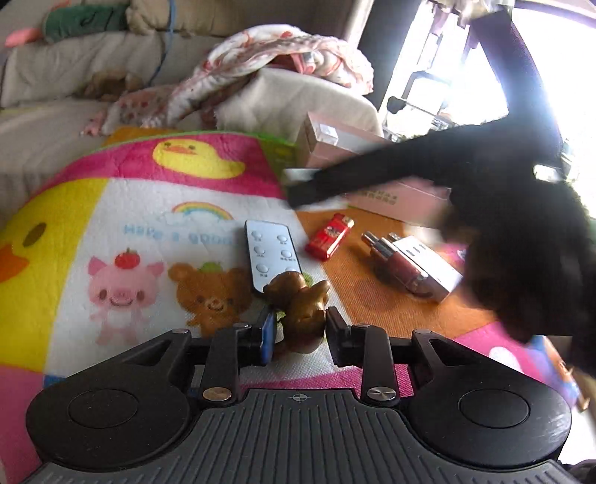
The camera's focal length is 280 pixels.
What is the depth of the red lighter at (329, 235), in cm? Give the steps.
Physical size ~ 2.0 cm
Opposite edges: (321, 229), (339, 243)
Apparent size = sqrt((339 - 321)**2 + (243 - 229)**2) = 23 px
Distance from the camera = focal length * physical size / apparent size = 280 * 2.0 / 23 = 24.3 cm
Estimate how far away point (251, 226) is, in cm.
23.0
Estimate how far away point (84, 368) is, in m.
0.097
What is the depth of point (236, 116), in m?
0.425
